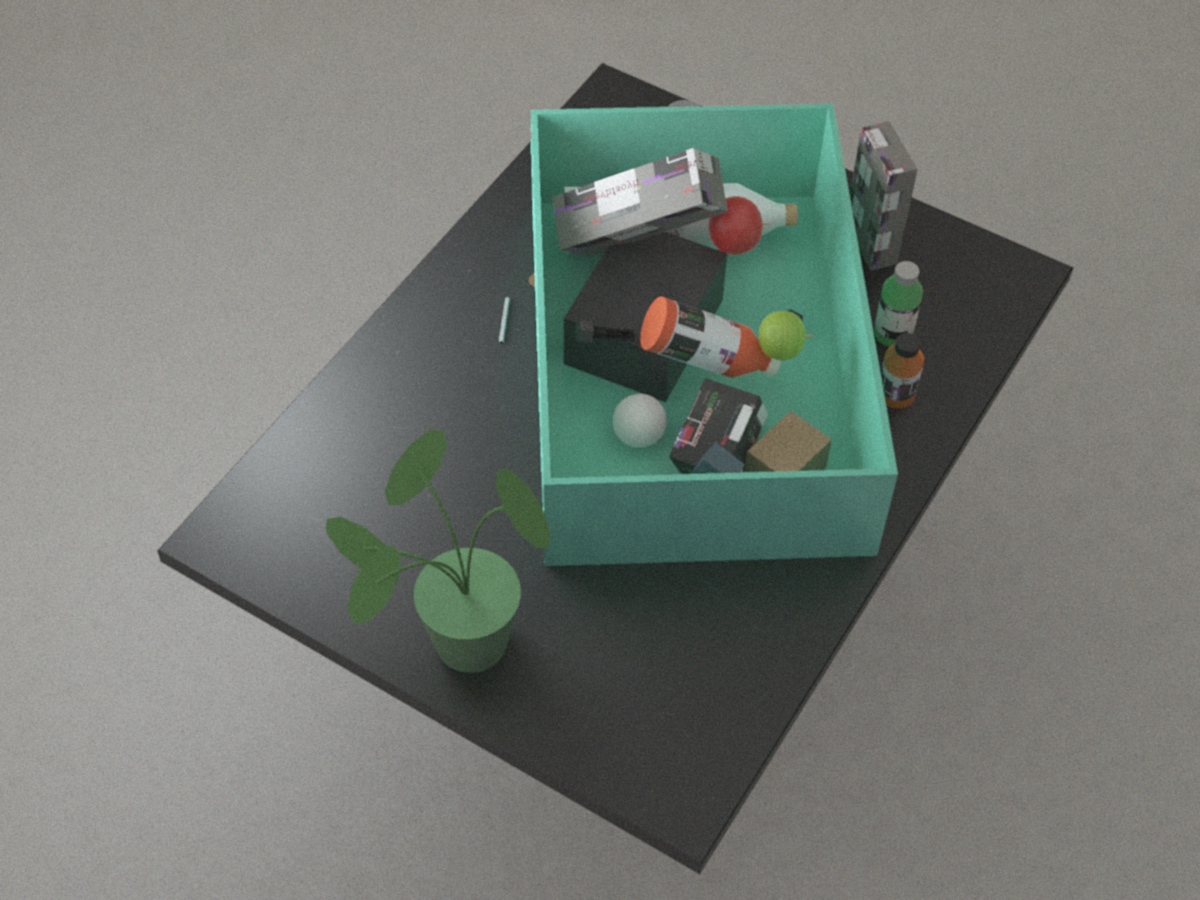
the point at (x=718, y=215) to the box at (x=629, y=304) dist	0.17 m
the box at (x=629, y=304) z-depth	2.29 m
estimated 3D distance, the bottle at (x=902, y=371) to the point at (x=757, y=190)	0.40 m
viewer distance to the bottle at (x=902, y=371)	2.27 m
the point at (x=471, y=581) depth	2.04 m
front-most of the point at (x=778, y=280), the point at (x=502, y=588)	the point at (x=502, y=588)
